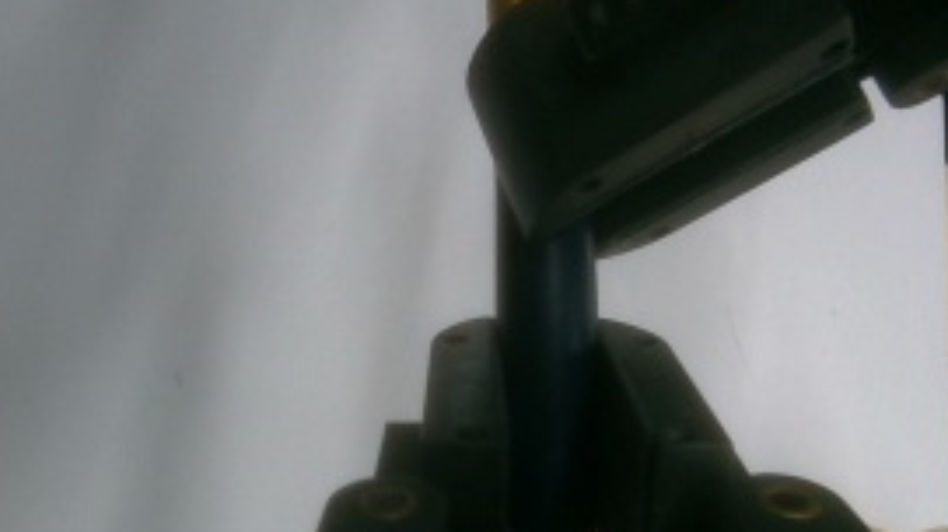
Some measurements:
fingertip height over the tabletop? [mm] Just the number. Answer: 69
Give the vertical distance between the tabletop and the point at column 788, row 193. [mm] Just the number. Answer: 0
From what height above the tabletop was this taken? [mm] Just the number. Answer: 147
